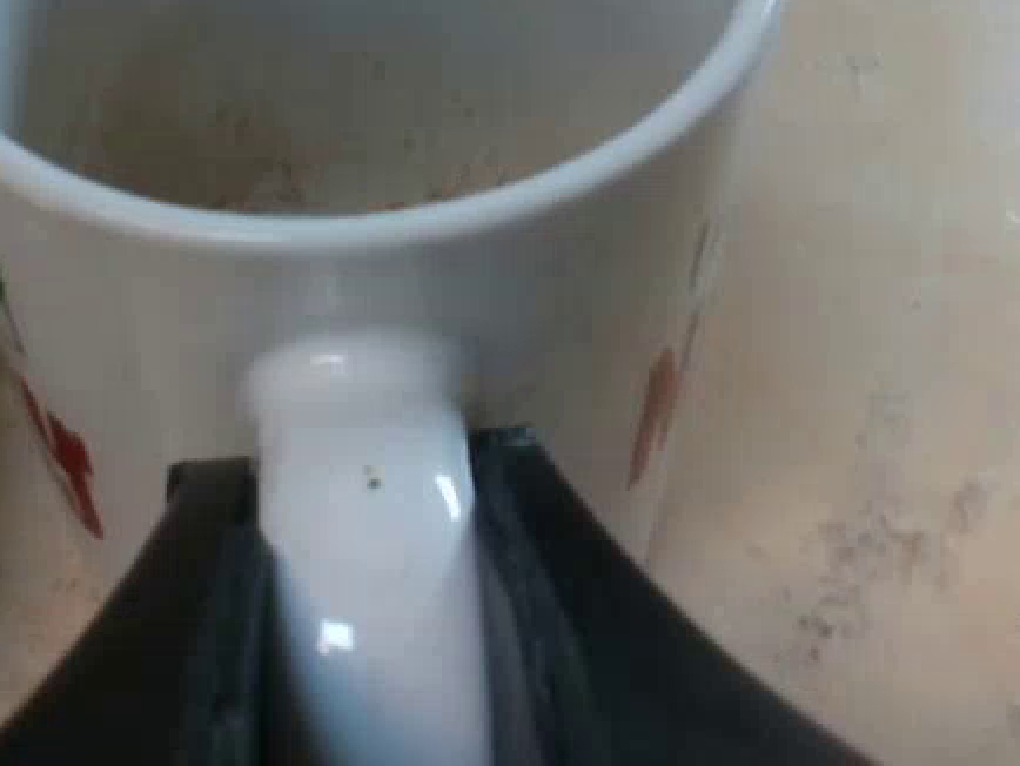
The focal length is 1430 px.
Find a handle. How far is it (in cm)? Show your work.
Location: (367, 494)
Edges: (275, 561), (476, 543)
Apparent size = sqrt((476 - 275)^2 + (561 - 543)^2) = 202 px
Actual size ≈ 1.4 cm
Depth = focal length * actual size / apparent size = 1430 * 1.4 / 202 = 9.9 cm
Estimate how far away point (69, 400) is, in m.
0.133
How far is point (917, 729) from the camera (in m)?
0.180
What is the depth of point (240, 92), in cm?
18.1
